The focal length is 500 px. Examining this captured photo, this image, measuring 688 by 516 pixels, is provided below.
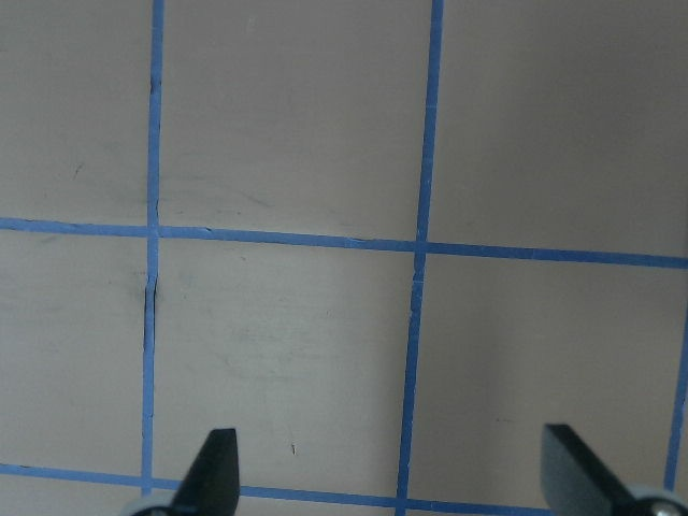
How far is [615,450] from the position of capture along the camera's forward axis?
17.59 inches

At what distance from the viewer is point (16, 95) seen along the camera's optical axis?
0.44 meters

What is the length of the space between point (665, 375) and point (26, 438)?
0.59 meters

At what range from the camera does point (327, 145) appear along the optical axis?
0.43 m

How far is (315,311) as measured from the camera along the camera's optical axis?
0.45 metres

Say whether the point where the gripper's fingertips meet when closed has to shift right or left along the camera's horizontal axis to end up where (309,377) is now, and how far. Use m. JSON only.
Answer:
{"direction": "left", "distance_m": 0.048}

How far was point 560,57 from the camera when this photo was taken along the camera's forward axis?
419 mm

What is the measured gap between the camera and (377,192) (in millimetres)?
435

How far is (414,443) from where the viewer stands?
17.90 inches

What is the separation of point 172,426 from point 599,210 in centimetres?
43.0

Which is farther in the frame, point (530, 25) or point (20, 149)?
point (20, 149)

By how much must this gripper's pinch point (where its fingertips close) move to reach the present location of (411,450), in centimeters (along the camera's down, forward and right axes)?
(11.9, 29.5, 4.5)

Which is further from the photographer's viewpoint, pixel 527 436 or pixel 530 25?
pixel 527 436

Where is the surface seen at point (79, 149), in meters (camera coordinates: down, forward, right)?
(-0.096, 0.443, -0.241)

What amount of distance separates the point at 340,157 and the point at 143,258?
199mm

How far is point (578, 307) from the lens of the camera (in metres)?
0.44

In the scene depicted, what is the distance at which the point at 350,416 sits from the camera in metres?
0.46

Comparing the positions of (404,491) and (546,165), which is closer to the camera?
(546,165)

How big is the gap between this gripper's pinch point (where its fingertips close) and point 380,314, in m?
0.28

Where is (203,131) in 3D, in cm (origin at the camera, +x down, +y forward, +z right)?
(-11.0, 43.7, -12.7)

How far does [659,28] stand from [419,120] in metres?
0.21

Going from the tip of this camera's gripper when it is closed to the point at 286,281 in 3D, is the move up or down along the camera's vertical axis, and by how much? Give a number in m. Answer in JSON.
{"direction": "up", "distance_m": 0.037}

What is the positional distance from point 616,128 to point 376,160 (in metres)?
0.20

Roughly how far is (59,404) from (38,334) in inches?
2.71

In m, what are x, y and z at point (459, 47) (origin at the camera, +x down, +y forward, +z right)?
(-0.178, 0.422, 0.094)
